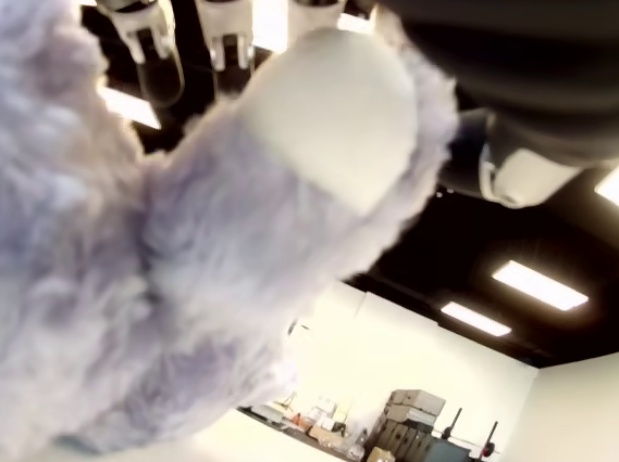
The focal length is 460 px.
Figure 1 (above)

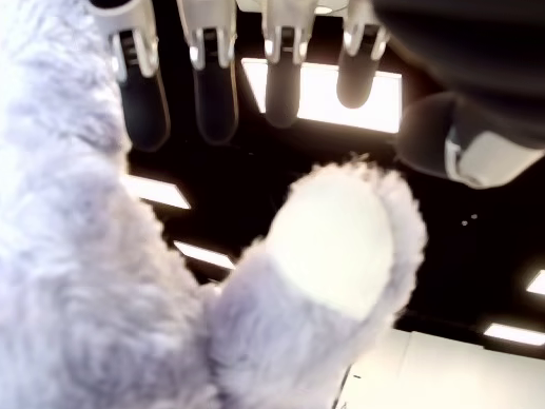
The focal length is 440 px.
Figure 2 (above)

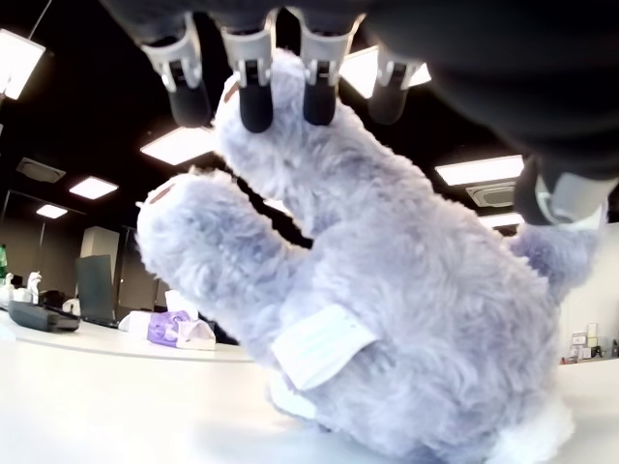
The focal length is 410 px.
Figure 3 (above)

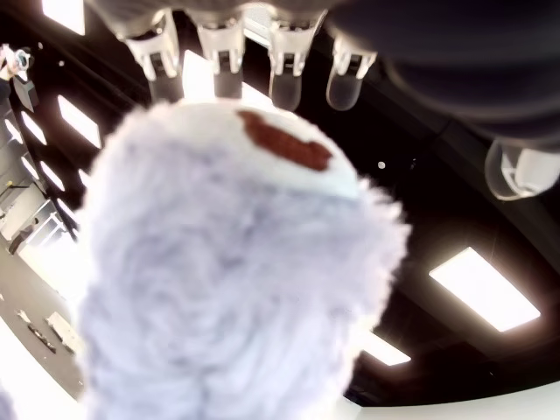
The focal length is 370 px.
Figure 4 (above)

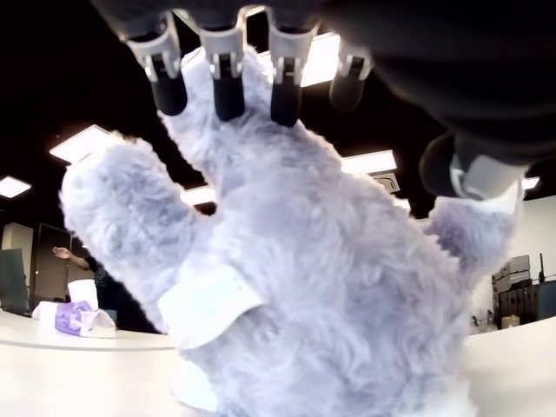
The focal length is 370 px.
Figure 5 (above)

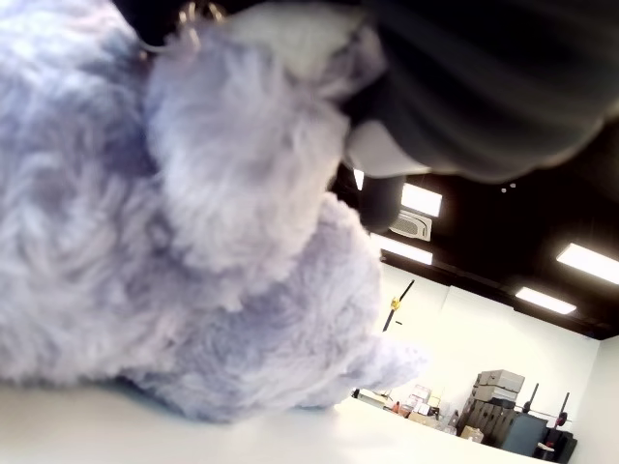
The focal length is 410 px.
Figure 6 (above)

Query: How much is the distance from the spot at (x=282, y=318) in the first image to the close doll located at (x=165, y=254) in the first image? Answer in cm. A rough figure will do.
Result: roughly 2 cm
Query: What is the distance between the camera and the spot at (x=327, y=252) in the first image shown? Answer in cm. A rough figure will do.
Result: Estimated at 7 cm.
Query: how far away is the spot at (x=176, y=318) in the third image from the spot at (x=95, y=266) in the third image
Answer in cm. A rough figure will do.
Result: Around 72 cm, point to point.
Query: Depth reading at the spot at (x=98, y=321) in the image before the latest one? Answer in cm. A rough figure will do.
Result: 57 cm from the camera.
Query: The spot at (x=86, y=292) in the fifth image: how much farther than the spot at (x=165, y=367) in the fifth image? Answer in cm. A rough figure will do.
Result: I'd say 31 cm.
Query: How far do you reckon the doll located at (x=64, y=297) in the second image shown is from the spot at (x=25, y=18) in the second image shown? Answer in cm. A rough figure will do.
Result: Straight line: 10 cm.
